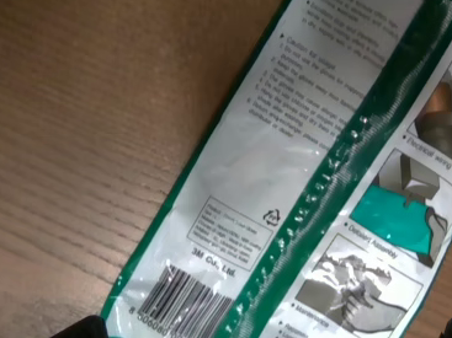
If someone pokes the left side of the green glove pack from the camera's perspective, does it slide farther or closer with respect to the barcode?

farther

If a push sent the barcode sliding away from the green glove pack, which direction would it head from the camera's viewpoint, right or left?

left

